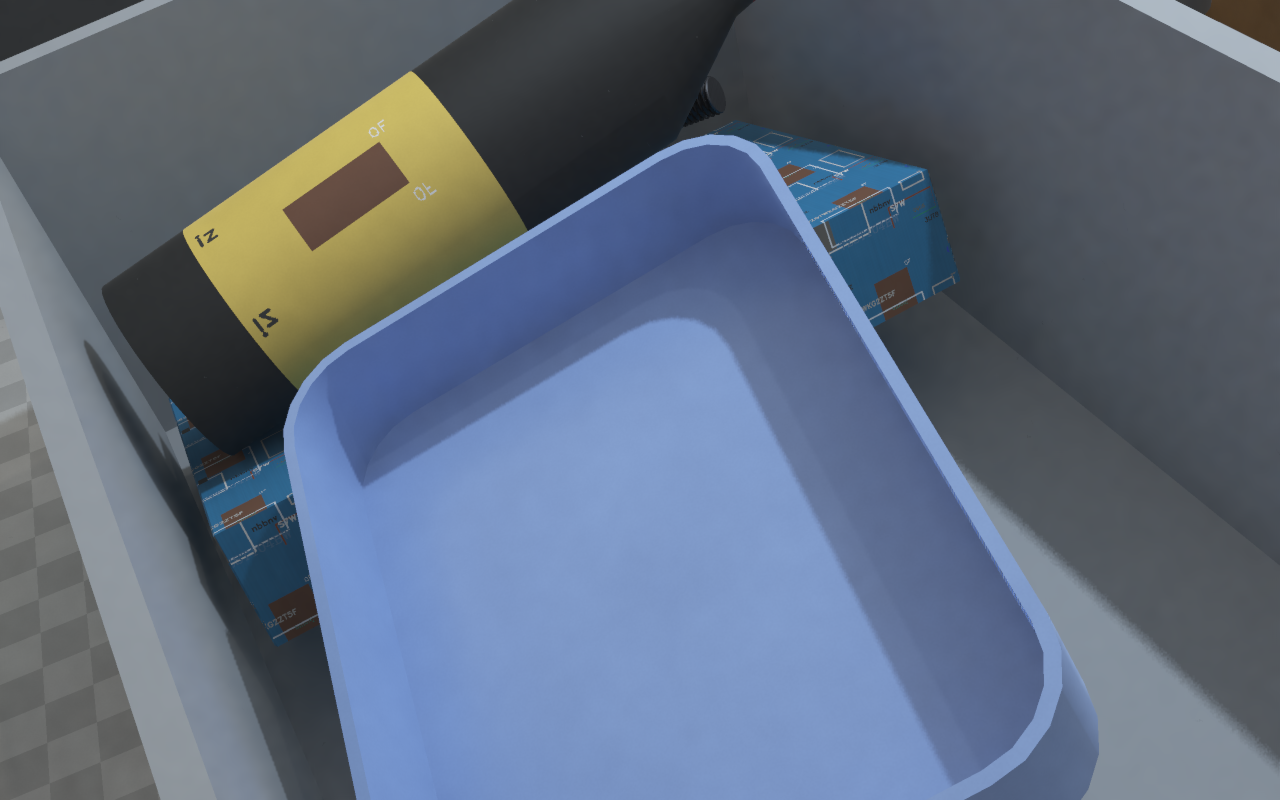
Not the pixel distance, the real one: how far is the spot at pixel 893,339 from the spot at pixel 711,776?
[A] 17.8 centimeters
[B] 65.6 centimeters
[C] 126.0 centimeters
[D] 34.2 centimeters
[D] 34.2 centimeters
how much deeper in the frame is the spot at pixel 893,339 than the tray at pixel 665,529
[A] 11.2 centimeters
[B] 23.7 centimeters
[B] 23.7 centimeters
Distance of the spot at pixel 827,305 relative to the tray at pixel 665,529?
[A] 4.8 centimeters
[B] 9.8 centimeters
[B] 9.8 centimeters
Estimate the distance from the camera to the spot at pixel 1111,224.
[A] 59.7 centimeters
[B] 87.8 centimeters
[A] 59.7 centimeters
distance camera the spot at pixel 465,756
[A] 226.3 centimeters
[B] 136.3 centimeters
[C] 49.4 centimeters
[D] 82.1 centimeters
[C] 49.4 centimeters
